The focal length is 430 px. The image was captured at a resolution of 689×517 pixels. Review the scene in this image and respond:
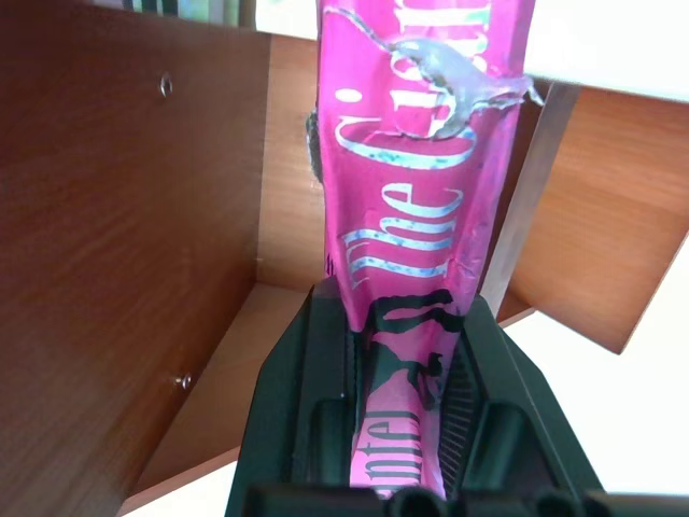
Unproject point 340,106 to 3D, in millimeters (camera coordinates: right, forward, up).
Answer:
(0, 61, 22)

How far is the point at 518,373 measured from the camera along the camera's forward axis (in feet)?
0.218

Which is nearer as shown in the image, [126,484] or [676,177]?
[126,484]

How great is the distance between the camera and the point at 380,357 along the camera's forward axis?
0.072 meters

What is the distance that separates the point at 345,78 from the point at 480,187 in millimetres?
25

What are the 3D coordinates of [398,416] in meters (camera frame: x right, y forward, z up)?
(0.010, 0.077, -0.028)

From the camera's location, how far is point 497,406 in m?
0.062

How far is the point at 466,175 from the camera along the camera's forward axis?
0.062 metres

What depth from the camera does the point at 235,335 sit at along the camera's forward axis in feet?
0.868

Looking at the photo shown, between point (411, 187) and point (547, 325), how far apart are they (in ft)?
1.028

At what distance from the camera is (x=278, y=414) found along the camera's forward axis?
62mm

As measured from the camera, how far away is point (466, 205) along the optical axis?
0.063 metres

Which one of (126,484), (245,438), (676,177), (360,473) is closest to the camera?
(245,438)

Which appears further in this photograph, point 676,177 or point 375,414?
point 676,177

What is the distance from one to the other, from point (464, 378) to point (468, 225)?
2.4cm

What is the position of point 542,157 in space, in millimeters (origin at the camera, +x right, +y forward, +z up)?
(61, 127, 31)

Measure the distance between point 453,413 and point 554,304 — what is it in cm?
28.3

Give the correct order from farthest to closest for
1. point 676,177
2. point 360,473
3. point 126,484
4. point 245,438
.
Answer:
point 676,177 > point 126,484 > point 360,473 > point 245,438

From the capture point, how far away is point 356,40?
5.8 cm

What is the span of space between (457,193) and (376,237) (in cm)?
1.4

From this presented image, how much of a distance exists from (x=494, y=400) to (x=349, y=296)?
0.027 meters

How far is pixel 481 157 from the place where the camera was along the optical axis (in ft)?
0.202

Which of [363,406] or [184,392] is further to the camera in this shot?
[184,392]
